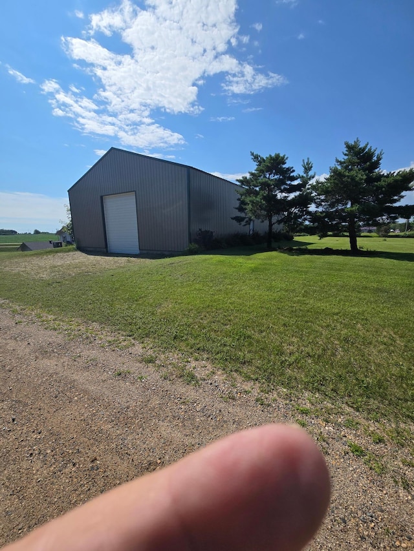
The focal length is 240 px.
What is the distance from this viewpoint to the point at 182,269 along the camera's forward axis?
899cm

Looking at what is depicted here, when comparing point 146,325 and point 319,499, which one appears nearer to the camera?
point 319,499

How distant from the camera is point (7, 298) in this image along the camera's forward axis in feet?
22.5

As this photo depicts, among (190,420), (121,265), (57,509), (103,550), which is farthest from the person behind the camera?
(121,265)

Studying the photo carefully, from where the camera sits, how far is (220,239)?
18.0 m

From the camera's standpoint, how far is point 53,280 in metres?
9.15

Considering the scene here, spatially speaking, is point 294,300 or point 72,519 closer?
point 72,519

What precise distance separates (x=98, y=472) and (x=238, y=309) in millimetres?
3469

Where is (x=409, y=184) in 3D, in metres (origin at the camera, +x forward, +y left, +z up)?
(12.22, -10.32, 4.65)

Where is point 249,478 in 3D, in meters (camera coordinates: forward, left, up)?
(0.54, -0.10, -0.46)

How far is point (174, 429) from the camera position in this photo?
2256mm

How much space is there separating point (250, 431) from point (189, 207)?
618 inches

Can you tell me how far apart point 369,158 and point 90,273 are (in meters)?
15.8

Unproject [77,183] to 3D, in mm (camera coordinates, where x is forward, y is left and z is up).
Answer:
(20828, 11281, 7990)

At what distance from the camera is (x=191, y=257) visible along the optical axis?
40.2ft

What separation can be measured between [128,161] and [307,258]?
46.0 feet

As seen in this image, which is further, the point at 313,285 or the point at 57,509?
the point at 313,285

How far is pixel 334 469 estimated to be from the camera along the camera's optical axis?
6.15 feet

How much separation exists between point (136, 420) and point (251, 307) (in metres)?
3.18

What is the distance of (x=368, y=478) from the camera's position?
1.79 metres

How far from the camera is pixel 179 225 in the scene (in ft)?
52.5

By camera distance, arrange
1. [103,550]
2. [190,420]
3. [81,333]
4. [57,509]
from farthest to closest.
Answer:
[81,333] → [190,420] → [57,509] → [103,550]

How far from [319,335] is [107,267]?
10.8 meters
